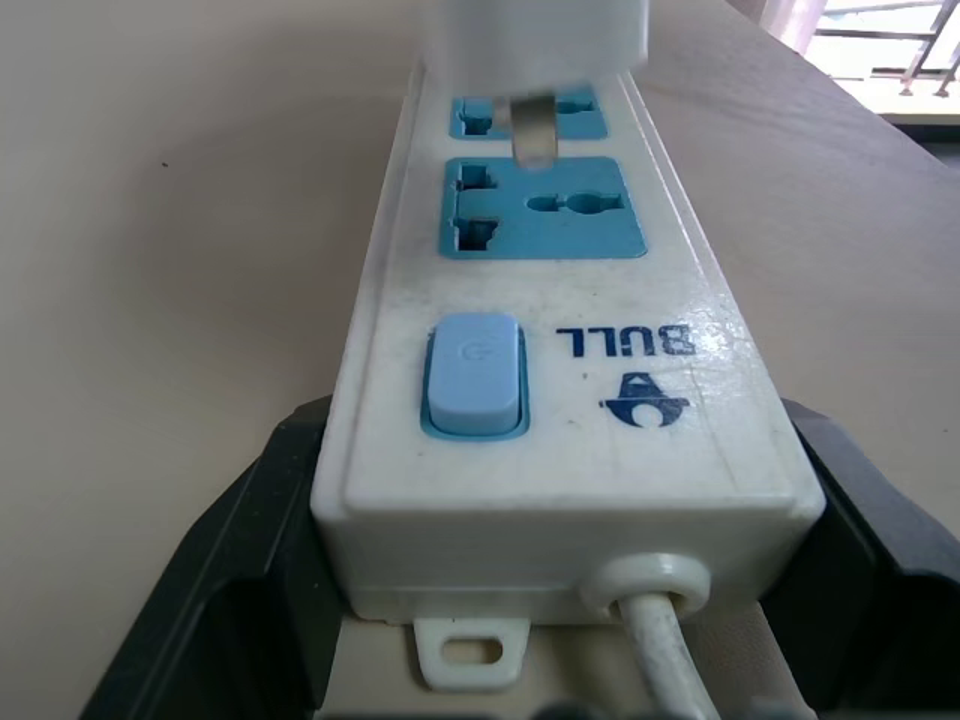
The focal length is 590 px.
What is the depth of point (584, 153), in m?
0.12
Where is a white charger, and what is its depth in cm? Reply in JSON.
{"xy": [533, 36], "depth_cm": 6.3}
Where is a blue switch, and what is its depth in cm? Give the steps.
Position in the image: (476, 374)
Edge pixels: (429, 375), (519, 375)
Span in pixels = 519 − 429 = 90 px
Real span ≈ 1.1 cm
Distance from the camera = focal length × real span ÷ span in pixels = 590 × 1.1 ÷ 90 = 7.2 cm
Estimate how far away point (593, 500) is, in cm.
6.6
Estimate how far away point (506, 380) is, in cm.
7.4
